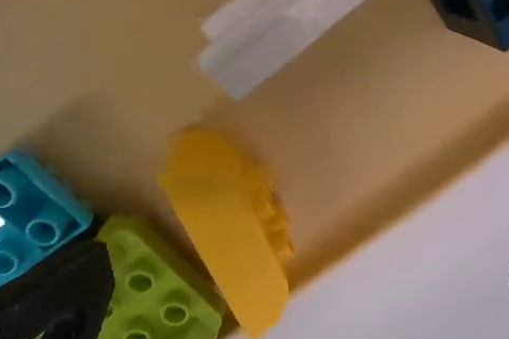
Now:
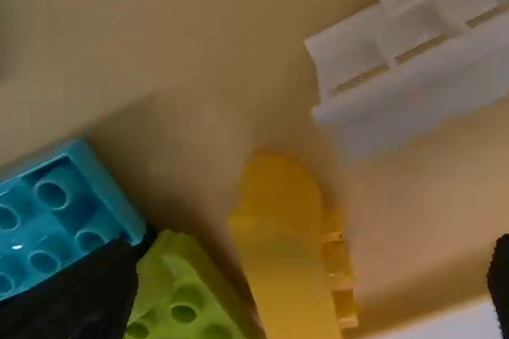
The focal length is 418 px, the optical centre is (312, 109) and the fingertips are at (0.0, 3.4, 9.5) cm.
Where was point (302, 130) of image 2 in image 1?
[212, 102]
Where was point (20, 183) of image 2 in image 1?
out of view
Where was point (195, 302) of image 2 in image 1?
[149, 270]
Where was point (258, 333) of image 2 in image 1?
[219, 299]
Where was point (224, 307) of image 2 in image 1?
[179, 275]
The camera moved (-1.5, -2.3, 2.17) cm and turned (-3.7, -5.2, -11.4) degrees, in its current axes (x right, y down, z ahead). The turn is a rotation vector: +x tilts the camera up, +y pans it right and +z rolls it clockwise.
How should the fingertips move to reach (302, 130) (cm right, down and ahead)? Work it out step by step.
Match in image 1: (212, 102)
Lens distortion: small
Without the rotation = (212, 102) rotated by (3.7, 5.2, 11.4) degrees = (257, 60)
Shift in y = 60 - 130 = -70 px
Pixels from centre = 60 - 109 = -49 px
Depth = (focal length * move down - pixels from centre * move ahead) / shift = (418 * (-2.3) - (-49) * 2.17) / (-70) = (-961.4 - (-106.33)) / (-70) = -855.07 / (-70) = 12.2 cm
Right of the camera = (x - centre x) * depth / focal length = (302 - 312) * 12.2 / 418 = -0.3 cm
Down from the camera = (y - centre y) * depth / focal length = (130 - 109) * 12.2 / 418 = 0.6 cm
From the fingertips = (right, down, depth) - fingertips = (-0.3, 0.6, 12.2) - (0.0, 3.4, 9.5) = (-0.3, -2.8, 2.7) cm
If I closed now, would that point be between the fingertips? no
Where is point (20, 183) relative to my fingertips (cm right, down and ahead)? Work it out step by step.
Match in image 1: out of view, so can't triangulate
Depth ≈ 11.1 cm
Right of the camera = (x - centre x) * depth / focal length = (20 - 312) * 11.1 / 418 = -7.8 cm
Down from the camera = (y - centre y) * depth / focal length = (183 - 109) * 11.1 / 418 = 2.0 cm
From the fingertips = (right, down, depth) - fingertips = (-7.8, 2.0, 11.1) - (0.0, 3.4, 9.5) = (-7.8, -1.4, 1.6) cm
If I closed now, would that point be between the fingertips? no
